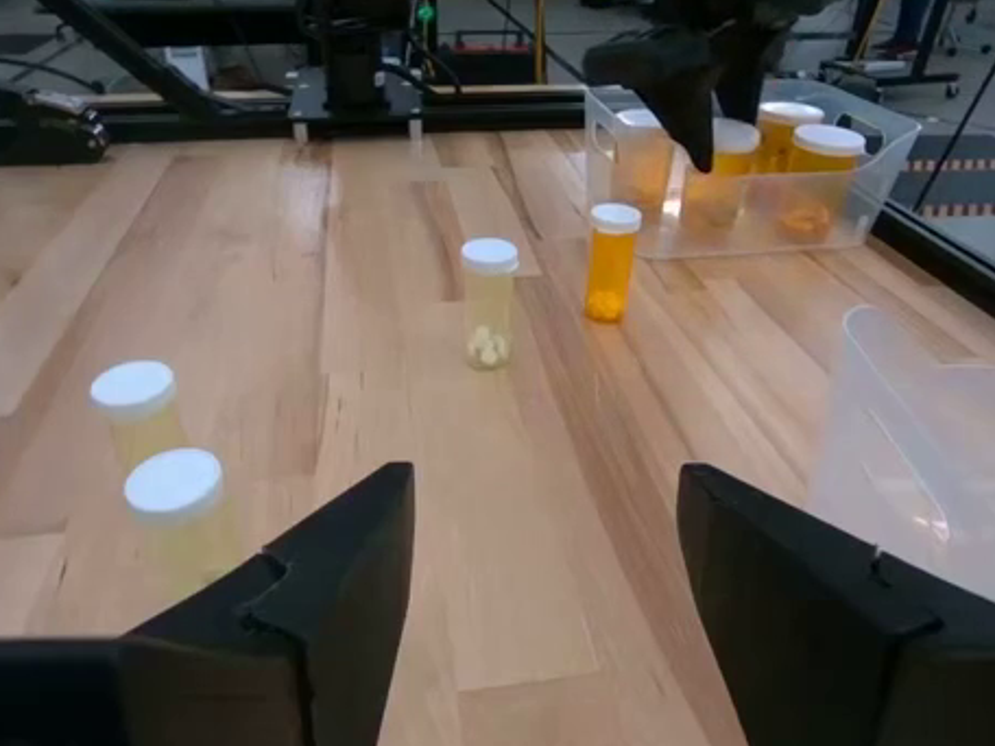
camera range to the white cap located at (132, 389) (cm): 24
